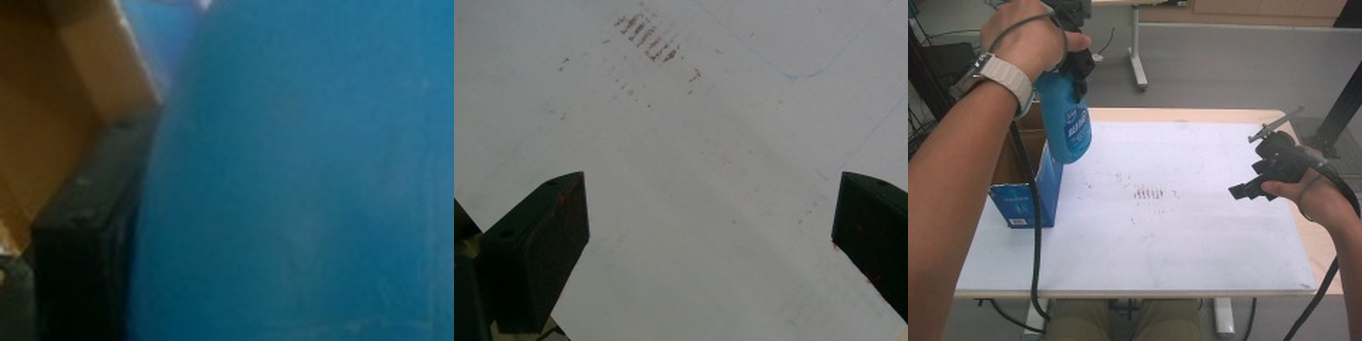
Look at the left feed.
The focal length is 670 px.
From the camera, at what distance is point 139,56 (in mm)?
273

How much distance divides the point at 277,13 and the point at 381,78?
1.6 cm

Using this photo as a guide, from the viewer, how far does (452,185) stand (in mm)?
67

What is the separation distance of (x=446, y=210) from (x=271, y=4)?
33 mm

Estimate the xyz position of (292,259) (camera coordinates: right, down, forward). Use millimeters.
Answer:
(7, 9, 68)

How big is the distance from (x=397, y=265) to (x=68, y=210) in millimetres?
38

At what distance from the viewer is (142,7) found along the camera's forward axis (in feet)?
0.988

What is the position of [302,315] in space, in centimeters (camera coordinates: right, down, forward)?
(0.8, 1.4, 6.6)

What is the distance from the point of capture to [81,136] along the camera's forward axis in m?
0.422

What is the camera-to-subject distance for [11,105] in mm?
361

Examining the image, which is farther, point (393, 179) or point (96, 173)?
point (96, 173)

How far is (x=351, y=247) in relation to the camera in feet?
0.219

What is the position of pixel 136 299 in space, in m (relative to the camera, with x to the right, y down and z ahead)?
(-0.010, 0.015, 0.079)

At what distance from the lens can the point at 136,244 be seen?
82 millimetres

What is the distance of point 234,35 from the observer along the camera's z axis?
0.082 m

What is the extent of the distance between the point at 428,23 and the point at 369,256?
28 millimetres

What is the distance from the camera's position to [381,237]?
2.61 inches
